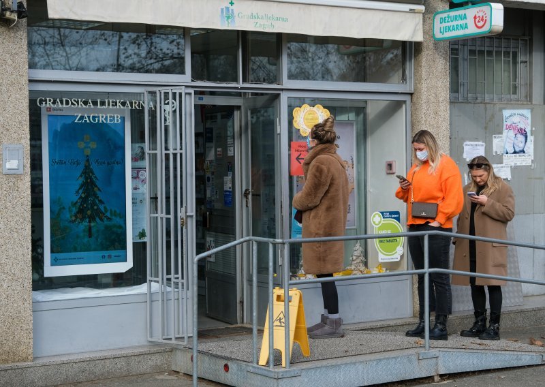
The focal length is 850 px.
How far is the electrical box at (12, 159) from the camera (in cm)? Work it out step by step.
Opposite edges: (12, 144), (12, 174)
Physical size ≈ 23.4 cm
Apparent size = 174 − 144 = 30 px
Depth = focal length × physical size ÷ apparent size = 850 × 23.4 ÷ 30 = 663.0 cm
